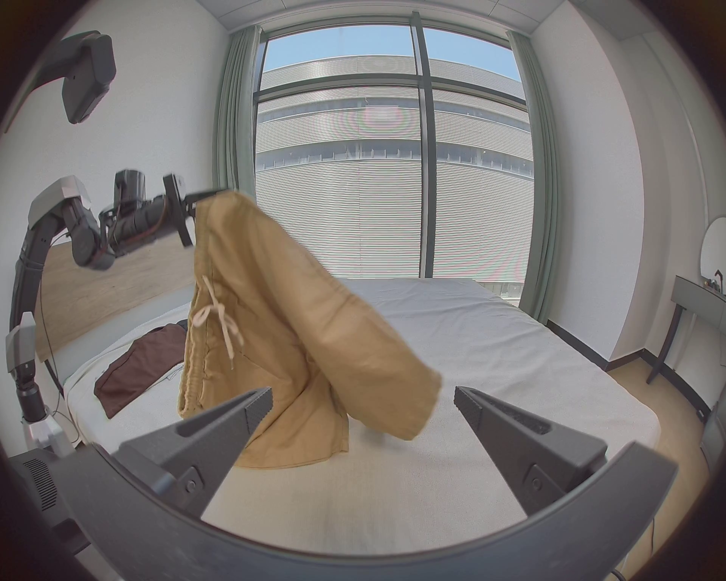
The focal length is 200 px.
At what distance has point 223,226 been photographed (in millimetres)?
221

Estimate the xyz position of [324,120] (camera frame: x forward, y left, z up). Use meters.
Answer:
(1.215, 0.290, 1.327)

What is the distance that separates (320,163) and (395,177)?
58.5cm

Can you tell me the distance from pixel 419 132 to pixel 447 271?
1131mm

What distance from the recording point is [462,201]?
1292 millimetres

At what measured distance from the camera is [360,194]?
1.394 meters

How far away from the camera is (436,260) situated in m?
1.431

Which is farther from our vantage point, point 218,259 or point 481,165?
point 481,165

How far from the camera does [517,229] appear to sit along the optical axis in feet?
4.276

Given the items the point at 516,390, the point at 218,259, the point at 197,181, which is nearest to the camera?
the point at 218,259

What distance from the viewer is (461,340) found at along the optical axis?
61.9cm

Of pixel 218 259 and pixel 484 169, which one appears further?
pixel 484 169

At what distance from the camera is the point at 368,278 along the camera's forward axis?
1433 millimetres

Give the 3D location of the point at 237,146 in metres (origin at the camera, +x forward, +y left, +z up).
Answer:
(1.126, 0.956, 1.102)

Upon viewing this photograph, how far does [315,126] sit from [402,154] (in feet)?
2.334

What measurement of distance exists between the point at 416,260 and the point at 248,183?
1451mm

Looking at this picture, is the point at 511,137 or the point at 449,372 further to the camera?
the point at 511,137

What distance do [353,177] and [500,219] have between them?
3.936ft

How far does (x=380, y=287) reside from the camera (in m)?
1.234

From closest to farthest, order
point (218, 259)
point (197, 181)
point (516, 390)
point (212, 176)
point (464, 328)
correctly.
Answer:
1. point (218, 259)
2. point (516, 390)
3. point (464, 328)
4. point (197, 181)
5. point (212, 176)

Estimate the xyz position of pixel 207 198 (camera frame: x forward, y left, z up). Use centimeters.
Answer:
(21.3, 21.6, 12.9)

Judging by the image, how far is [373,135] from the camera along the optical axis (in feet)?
4.124

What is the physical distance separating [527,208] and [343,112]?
1670 millimetres
